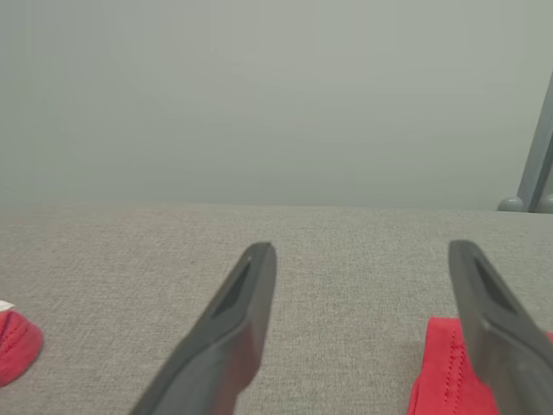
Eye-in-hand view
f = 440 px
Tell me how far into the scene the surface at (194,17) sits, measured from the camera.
57.6 cm.
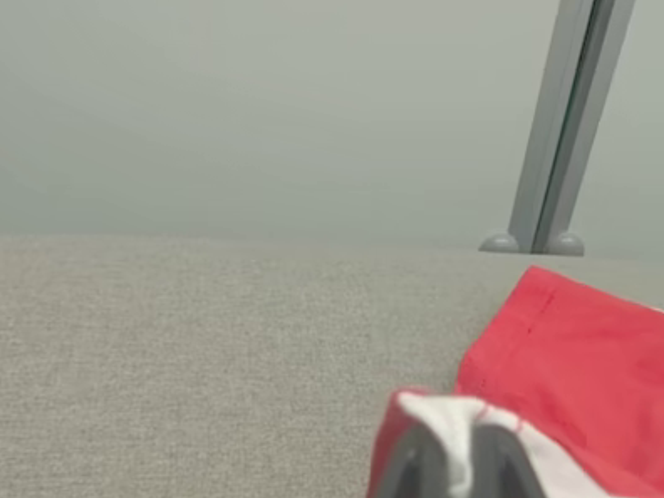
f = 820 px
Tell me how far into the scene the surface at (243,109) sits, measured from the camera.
72.9 cm.
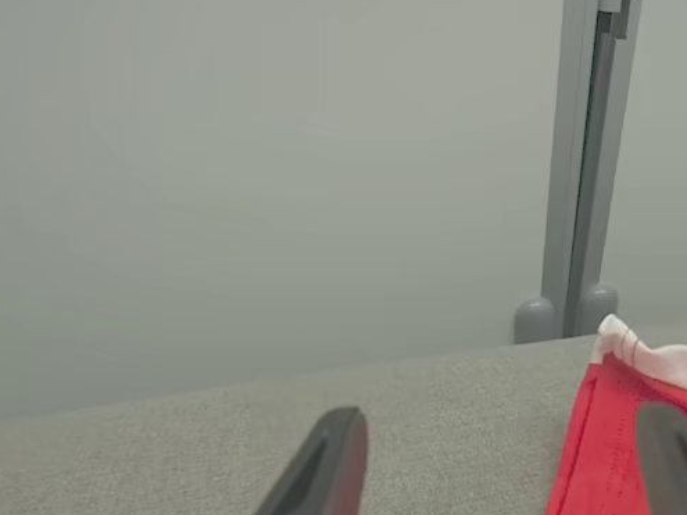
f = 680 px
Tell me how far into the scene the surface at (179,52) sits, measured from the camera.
52.8 cm.
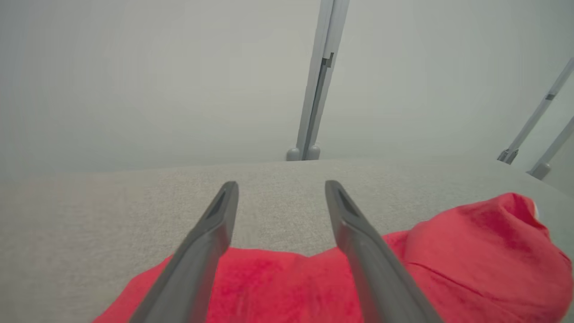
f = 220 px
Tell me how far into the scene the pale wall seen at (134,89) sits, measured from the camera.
45.6 cm.
